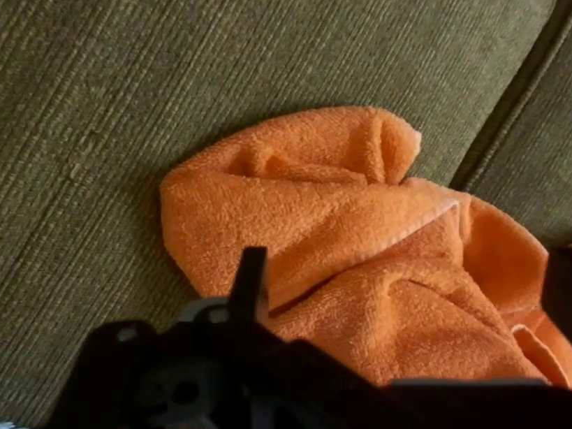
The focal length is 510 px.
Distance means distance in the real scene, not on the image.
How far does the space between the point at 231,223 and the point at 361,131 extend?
88 millimetres

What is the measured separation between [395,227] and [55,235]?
6.85 inches

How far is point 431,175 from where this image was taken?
349 mm

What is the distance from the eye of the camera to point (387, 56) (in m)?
0.295

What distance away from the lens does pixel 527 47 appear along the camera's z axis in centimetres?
35.1

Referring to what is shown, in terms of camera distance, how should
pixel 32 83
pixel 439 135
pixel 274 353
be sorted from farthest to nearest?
pixel 439 135, pixel 32 83, pixel 274 353

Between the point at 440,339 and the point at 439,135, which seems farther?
the point at 439,135

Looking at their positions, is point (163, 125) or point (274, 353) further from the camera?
point (163, 125)

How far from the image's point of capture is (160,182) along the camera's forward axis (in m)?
0.265

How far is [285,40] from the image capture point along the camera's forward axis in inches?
10.49

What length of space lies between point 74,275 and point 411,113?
8.37 inches

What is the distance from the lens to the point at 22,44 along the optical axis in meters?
0.222

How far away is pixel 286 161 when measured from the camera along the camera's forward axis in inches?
10.64

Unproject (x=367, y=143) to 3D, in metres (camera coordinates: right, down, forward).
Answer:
(0.045, -0.039, 0.280)

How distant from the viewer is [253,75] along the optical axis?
0.872ft

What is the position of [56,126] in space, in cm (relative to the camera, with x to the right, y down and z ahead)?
(-10.4, -4.0, 23.6)

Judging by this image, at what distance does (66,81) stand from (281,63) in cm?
10.5

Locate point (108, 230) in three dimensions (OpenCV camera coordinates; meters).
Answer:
(-0.089, 0.008, 0.261)

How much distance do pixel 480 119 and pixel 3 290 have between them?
0.309m

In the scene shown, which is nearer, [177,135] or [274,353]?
[274,353]

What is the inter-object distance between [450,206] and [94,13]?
0.720 feet

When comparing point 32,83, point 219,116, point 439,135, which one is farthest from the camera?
point 439,135

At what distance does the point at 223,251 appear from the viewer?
0.852ft
